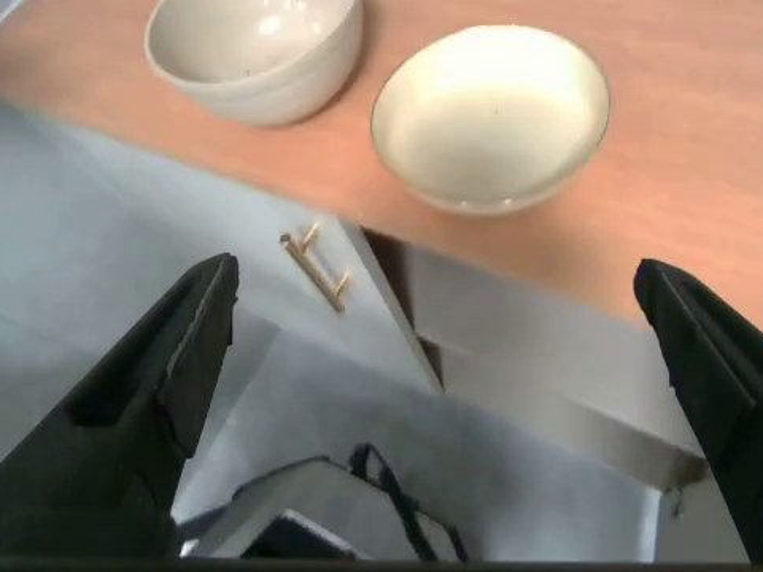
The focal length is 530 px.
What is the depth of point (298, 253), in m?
0.447
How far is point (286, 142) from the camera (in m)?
0.378
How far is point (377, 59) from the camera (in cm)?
40.3
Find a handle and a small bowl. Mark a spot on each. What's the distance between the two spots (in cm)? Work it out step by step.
Handle: pixel (296, 247), depth ≈ 44.5 cm
Small bowl: pixel (490, 112), depth ≈ 35.0 cm
Difference across the image ≈ 17.1 cm
Depth difference = 44.5 - 35.0 = 9.5 cm
Total distance = sqrt(difference across the image^2 + depth difference^2) = sqrt(17.1^2 + 9.5^2) = 19.6 cm
